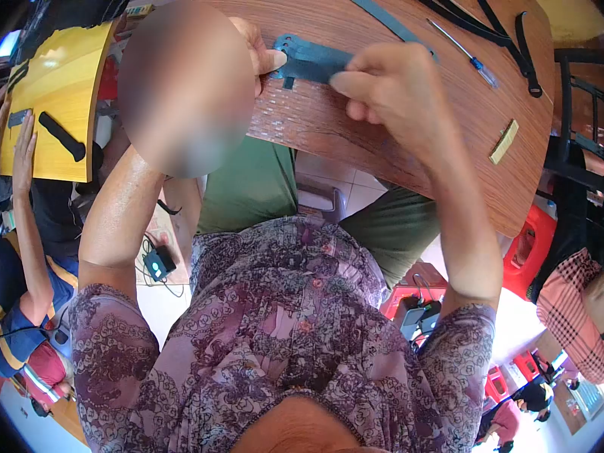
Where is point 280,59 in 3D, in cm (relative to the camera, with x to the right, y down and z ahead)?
(-2.2, -15.8, 17.8)

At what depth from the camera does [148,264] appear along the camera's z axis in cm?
54.7

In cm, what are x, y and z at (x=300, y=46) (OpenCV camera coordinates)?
(-0.4, -17.8, 18.0)

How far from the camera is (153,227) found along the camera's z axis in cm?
56.2

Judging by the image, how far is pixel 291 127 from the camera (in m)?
0.21

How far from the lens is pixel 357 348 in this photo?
0.20 metres

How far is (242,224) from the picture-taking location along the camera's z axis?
346 millimetres

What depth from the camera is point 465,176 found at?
5.09 inches

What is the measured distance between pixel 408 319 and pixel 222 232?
1.568 feet

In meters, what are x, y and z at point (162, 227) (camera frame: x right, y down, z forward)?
(-0.386, 0.003, 0.561)

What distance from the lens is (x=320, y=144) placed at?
0.22 metres

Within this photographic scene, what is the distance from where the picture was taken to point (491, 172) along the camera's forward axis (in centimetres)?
23.6

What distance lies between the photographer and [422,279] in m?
0.53
